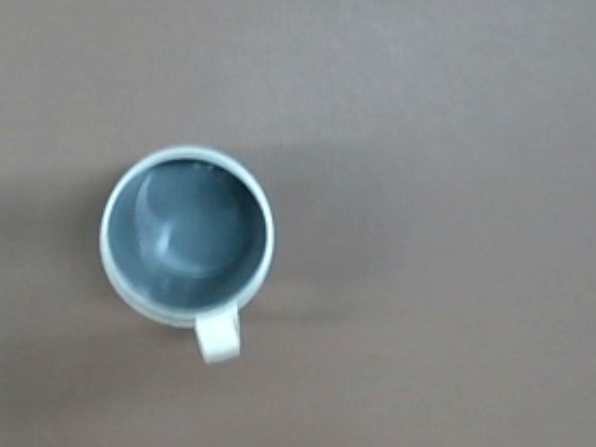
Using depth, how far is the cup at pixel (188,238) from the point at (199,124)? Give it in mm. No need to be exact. 67 millimetres
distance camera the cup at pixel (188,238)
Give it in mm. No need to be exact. 481 millimetres
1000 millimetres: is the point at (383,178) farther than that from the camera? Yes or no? No
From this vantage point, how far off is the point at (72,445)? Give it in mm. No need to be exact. 502 millimetres
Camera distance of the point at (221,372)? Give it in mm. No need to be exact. 503 millimetres
